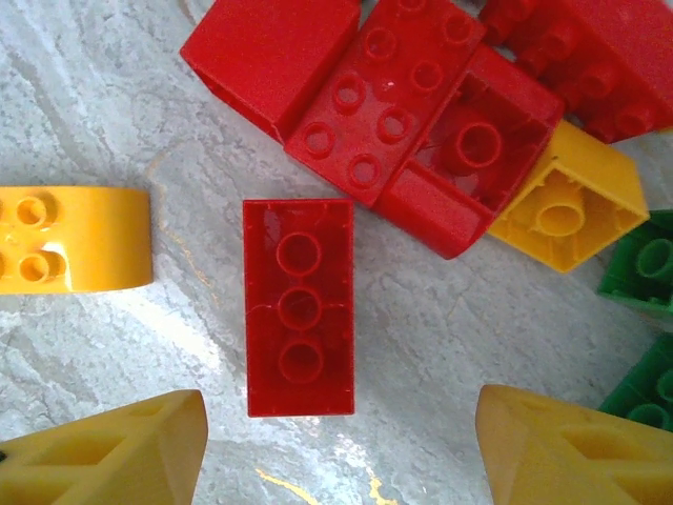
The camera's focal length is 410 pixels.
Dragging a cursor across the photo from the right edge to the left edge, which would it pass first, the yellow-orange lego at [74, 240] or the upside-down red lego at [300, 307]?
The upside-down red lego.
Does moving the yellow-orange lego at [74, 240] a short way to the left in the image take it farther from the upside-down red lego at [300, 307]?
Yes.
